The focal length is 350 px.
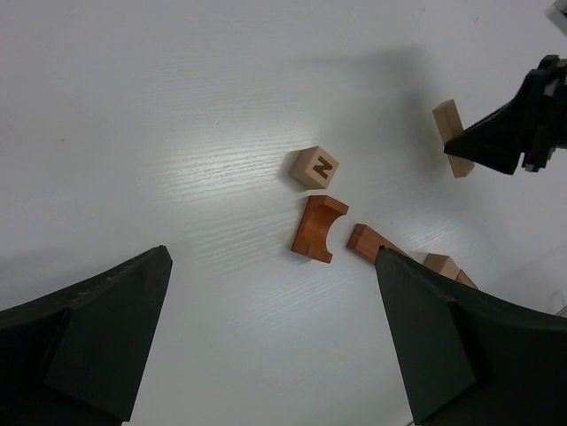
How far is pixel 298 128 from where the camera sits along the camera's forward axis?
0.344 m

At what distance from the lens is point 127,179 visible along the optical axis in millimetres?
272

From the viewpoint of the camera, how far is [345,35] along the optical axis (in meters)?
0.368

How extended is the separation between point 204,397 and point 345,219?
0.219 metres

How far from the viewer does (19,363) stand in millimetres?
67

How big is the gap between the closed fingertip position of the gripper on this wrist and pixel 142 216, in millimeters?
170

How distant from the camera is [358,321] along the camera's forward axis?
388 millimetres

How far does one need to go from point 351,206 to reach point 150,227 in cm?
20.7

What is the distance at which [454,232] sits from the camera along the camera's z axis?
0.463m

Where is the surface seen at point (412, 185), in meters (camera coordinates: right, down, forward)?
(0.153, -0.034, 0.422)

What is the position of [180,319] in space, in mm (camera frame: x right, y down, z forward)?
(-91, 90, 294)

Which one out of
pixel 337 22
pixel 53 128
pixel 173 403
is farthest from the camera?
pixel 337 22

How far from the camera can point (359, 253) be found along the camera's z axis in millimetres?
373

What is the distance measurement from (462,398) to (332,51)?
352mm

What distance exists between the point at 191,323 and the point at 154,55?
225 millimetres

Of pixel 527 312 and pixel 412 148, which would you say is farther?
pixel 412 148

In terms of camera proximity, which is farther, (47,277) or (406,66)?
(406,66)

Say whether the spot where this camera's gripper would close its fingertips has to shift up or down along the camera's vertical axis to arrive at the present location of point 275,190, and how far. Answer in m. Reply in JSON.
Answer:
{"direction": "up", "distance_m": 0.041}

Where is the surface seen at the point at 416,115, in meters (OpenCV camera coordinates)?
(0.159, -0.119, 0.423)

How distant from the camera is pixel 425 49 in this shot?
0.428 m

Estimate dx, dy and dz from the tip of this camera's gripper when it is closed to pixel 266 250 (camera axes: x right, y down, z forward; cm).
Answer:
(-1.3, 1.7, 18.2)

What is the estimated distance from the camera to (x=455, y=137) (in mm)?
403

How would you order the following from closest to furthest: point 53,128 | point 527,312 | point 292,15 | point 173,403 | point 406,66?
point 527,312
point 53,128
point 173,403
point 292,15
point 406,66

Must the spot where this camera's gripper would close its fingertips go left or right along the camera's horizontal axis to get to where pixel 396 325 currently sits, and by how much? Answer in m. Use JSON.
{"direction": "right", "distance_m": 0.047}

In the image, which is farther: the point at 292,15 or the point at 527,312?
the point at 292,15

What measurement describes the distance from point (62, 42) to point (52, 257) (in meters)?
0.156

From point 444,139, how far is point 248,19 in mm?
262
